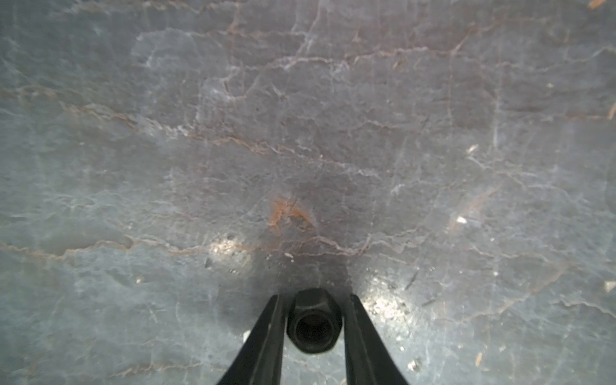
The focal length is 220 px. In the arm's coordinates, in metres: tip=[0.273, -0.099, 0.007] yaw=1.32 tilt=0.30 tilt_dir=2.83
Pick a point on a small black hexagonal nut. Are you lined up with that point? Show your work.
Small black hexagonal nut: pixel (315, 314)
Going straight down, the gripper lands at: (310, 310)
Gap right in the image ≈ 0.002 m
Gap up in the image ≈ 0.000 m
Image right, in the arm's axes = (cos(yaw), sin(yaw)) = (cos(1.32), sin(1.32)) = (0.248, 0.969)
Image up, in the arm's axes = (-sin(yaw), cos(yaw)) = (-0.969, 0.248)
Move = gap right · image right + gap up · image up = 0.002 · (0.248, 0.969) + 0.000 · (-0.969, 0.248) = (0.000, 0.002) m
Target = tip + move = (0.273, -0.099) + (0.000, 0.002) = (0.273, -0.097) m
Length of the move = √(0.000² + 0.002²) = 0.002 m
Lined up (within 0.02 m)? 0.002 < 0.02, so yes
